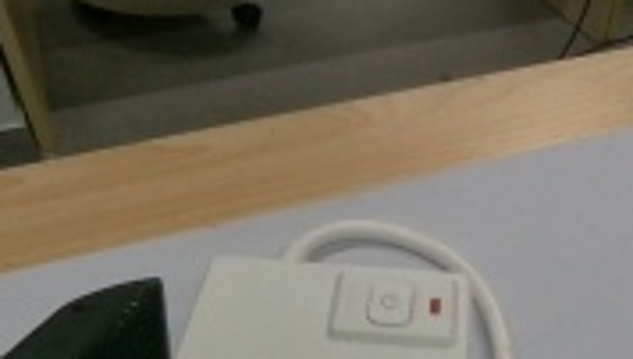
Am I right that point (x=58, y=104) is closer to the camera than point (x=449, y=5), or not? (yes/no)
Answer: Yes
What's the as-the-crow-flies distance from point (x=186, y=193) to point (x=467, y=321)?
Answer: 17 cm
hey which is further back, point (x=467, y=321) or point (x=481, y=55)
Answer: Point (x=481, y=55)
